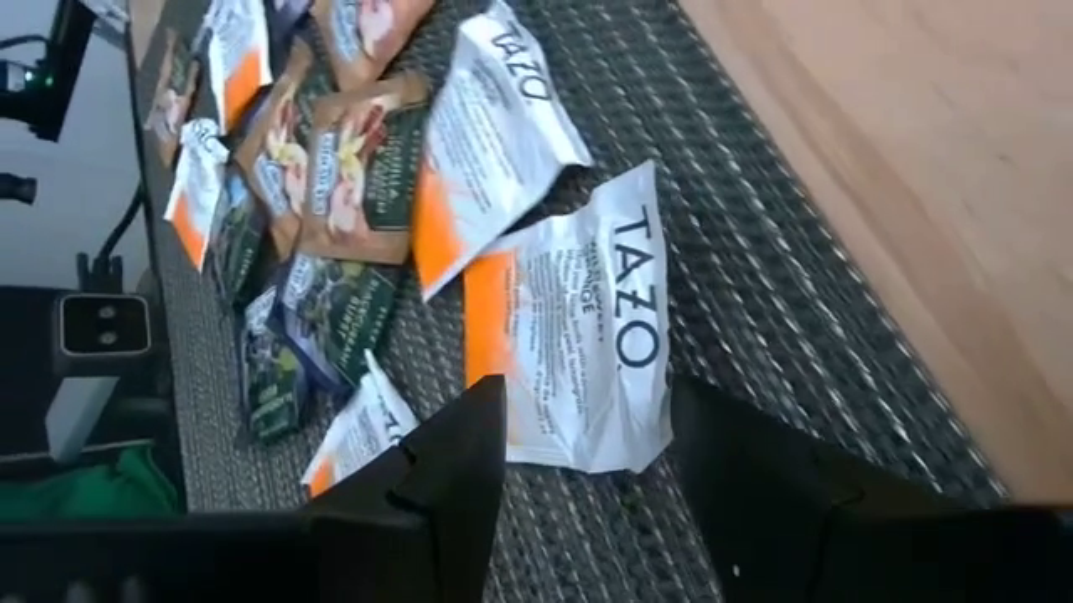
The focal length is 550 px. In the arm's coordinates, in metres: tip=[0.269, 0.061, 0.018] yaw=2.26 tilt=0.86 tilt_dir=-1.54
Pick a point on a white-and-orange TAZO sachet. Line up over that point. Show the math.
White-and-orange TAZO sachet: pixel (577, 350)
Going straight down, the gripper lands at: (653, 391)
Gap right in the picture ≈ -0.023 m
Gap up in the picture ≈ 0.010 m
Picture right, in the arm's axes = (cos(yaw), sin(yaw)) = (cos(2.26), sin(2.26)) = (-0.636, 0.772)
Picture up, in the arm's axes = (-sin(yaw), cos(yaw)) = (-0.772, -0.636)
Move = gap right · picture right + gap up · picture up = -0.023 · (-0.636, 0.772) + 0.010 · (-0.772, -0.636) = (0.007, -0.024) m
Target = tip + move = (0.269, 0.061) + (0.007, -0.024) = (0.276, 0.037) m
Distance to move = √(0.007² + (-0.024)²) = 0.025 m
Lined up before moving (within 0.02 m)? 0.025 ≥ 0.02, so no
